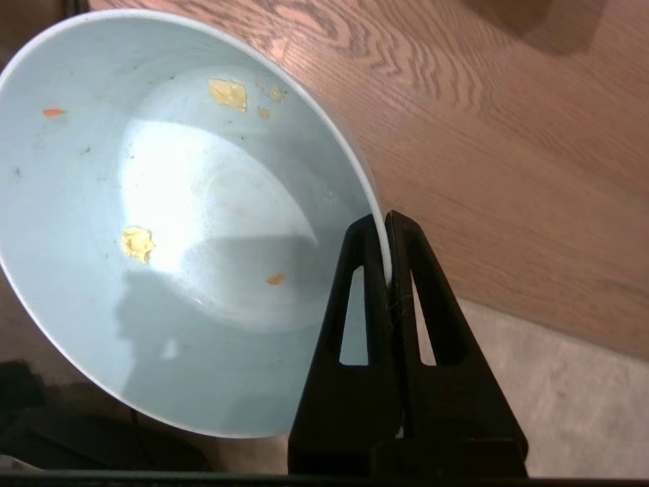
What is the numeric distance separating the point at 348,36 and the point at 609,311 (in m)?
0.645

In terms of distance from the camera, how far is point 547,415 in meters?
0.753

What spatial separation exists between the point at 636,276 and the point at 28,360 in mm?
970

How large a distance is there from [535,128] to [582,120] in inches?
3.46

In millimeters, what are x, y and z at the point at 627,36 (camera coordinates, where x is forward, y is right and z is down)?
(674, 492, -337)

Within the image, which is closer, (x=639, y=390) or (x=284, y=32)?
(x=284, y=32)

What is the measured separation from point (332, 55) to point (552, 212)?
434mm

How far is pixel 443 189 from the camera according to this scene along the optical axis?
0.664 meters

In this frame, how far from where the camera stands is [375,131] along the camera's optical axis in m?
0.635

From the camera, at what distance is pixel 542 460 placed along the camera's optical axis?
0.764 metres

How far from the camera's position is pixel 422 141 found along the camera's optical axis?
648 millimetres

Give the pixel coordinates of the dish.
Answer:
[170,217]

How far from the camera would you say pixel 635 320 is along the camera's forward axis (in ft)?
2.482

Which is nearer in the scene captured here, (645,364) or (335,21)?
(335,21)

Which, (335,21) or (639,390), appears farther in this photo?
(639,390)

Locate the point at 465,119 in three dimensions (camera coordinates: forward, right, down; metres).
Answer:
(0.652, 0.215, -0.190)

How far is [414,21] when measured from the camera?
0.620 meters

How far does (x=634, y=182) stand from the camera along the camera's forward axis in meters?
0.715
